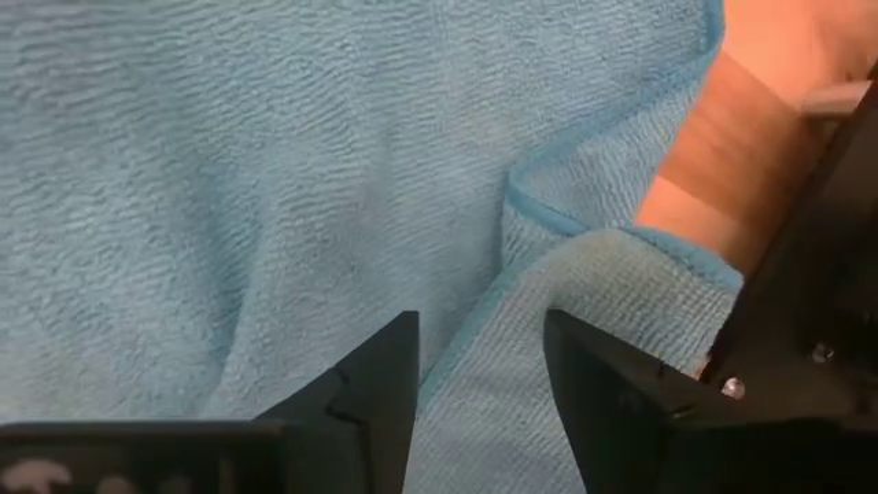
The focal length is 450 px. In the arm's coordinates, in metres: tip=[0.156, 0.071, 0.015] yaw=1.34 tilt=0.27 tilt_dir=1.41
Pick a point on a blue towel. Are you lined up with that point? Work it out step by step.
Blue towel: at (297, 169)
Where the gripper would land: (447, 277)
Error right in the image ≈ -0.041 m
Error up in the image ≈ 0.035 m
Image right, in the arm's axes = (cos(yaw), sin(yaw)) = (cos(1.34), sin(1.34)) = (0.229, 0.973)
Image up, in the arm's axes = (-sin(yaw), cos(yaw)) = (-0.973, 0.229)
Move = error right × image right + error up × image up = -0.041 × (0.229, 0.973) + 0.035 × (-0.973, 0.229) = (-0.043, -0.032) m
New position = tip + move = (0.156, 0.071) + (-0.043, -0.032) = (0.113, 0.039) m
Length of the move = √((-0.043)² + (-0.032)²) = 0.054 m
Lined up (within 0.02 m)? 0.054 ≥ 0.02, so no
